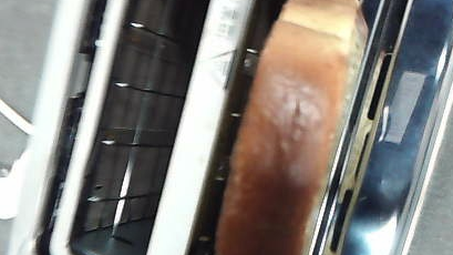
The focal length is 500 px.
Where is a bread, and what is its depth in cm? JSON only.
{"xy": [292, 119], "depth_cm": 8.9}
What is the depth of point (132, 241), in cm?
21.7
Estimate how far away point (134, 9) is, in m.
0.209
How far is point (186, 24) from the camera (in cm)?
24.1
